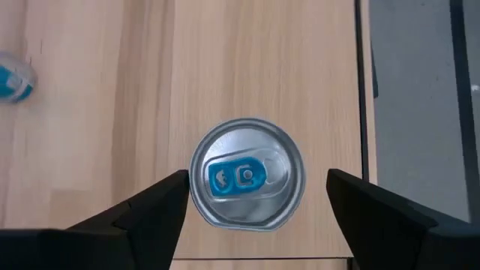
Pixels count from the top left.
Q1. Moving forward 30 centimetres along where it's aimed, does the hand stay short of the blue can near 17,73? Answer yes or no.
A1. no

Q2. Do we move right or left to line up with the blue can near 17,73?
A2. left

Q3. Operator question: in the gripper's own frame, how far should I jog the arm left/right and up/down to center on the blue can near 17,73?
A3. left 25.0 centimetres, then up 2.7 centimetres

